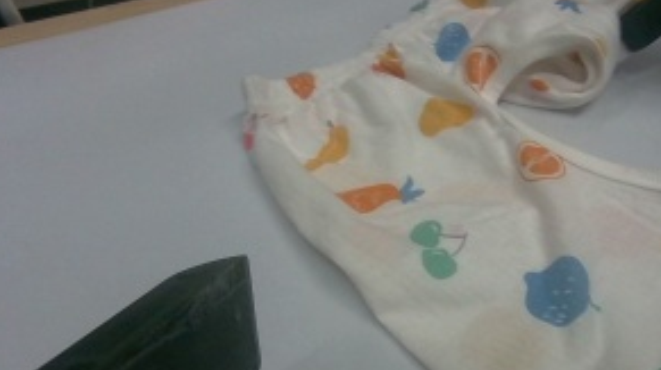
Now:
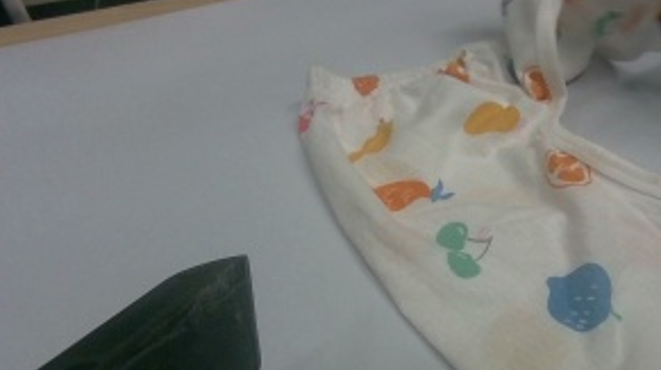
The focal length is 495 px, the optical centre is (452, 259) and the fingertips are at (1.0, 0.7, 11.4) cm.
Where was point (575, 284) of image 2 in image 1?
[552, 278]
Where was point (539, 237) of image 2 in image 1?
[514, 232]
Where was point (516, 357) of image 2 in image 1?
[495, 357]
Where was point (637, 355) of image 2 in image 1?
[616, 347]
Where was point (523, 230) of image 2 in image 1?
[498, 226]
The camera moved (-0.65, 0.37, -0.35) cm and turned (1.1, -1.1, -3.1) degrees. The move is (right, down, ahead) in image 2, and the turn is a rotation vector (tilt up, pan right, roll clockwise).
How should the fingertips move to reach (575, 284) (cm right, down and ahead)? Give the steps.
In image 1: (552, 278)
Lens distortion: small
Corrected for the turn = (552, 278) rotated by (-1.1, 1.1, 3.1) degrees = (561, 293)
Parallax in x = 561 − 575 = -14 px
Pixels from centre = 561 − 452 = 109 px
Depth = (focal length × move right − pixels from centre × move ahead) ÷ parallax = (495 × (-0.65) − 109 × (-0.35)) ÷ (-14) = (-321.75 − (-38.15)) ÷ (-14) = -283.6 ÷ (-14) = 20.3 cm
Right of the camera = (x − centre x) × depth ÷ focal length = (575 − 452) × 20.3 ÷ 495 = 5.0 cm
Down from the camera = (y − centre y) × depth ÷ focal length = (284 − 259) × 20.3 ÷ 495 = 1.0 cm
Offset = (right, down, depth) − fingertips = (5.0, 1.0, 20.3) − (1.0, 0.7, 11.4) = (4.0, 0.3, 8.9) cm
Between the fingers? no
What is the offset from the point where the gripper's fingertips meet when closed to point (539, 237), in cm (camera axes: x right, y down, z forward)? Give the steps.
In image 1: (514, 232)
Lens distortion: small
Corrected for the turn = (514, 232) rotated by (-1.1, 1.1, 3.1) degrees = (525, 245)
Parallax in x = 525 − 539 = -14 px
Pixels from centre = 525 − 452 = 73 px
Depth = (focal length × move right − pixels from centre × move ahead) ÷ parallax = (495 × (-0.65) − 73 × (-0.35)) ÷ (-14) = (-321.75 − (-25.55)) ÷ (-14) = -296.2 ÷ (-14) = 21.2 cm
Right of the camera = (x − centre x) × depth ÷ focal length = (539 − 452) × 21.2 ÷ 495 = 3.7 cm
Down from the camera = (y − centre y) × depth ÷ focal length = (237 − 259) × 21.2 ÷ 495 = -0.9 cm
Offset = (right, down, depth) − fingertips = (3.7, -0.9, 21.2) − (1.0, 0.7, 11.4) = (2.7, -1.6, 9.8) cm
Between the fingers? no
